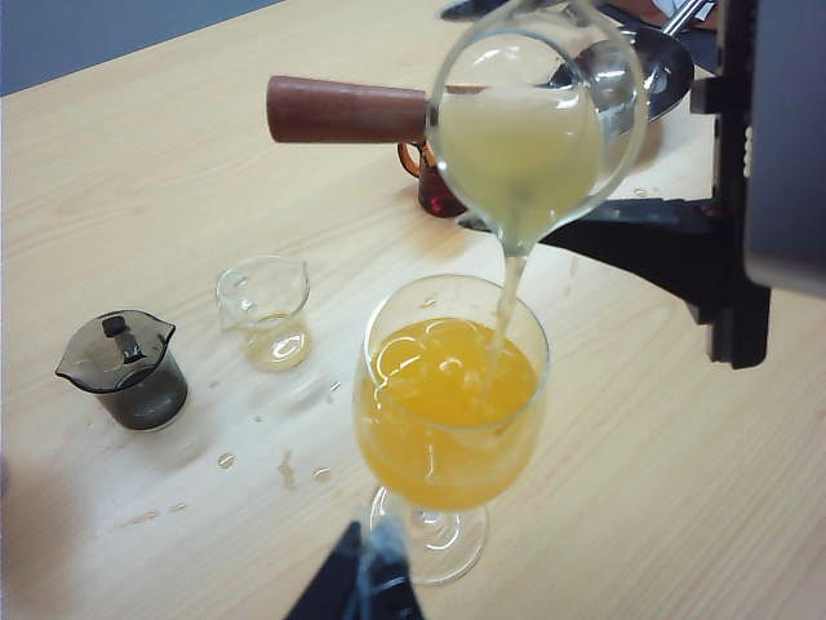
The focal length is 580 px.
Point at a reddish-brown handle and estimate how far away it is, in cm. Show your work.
Location: (307, 110)
Opposite edges: (267, 108), (425, 111)
Span in the image = √((425 - 267)² + (111 - 108)²) = 158 px
True span ≈ 4.4 cm
Distance from the camera = focal length × true span / span in the image = 580 × 4.4 / 158 = 16.2 cm
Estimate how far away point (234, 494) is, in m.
0.368
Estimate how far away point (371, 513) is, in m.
0.364
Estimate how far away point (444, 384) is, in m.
0.222
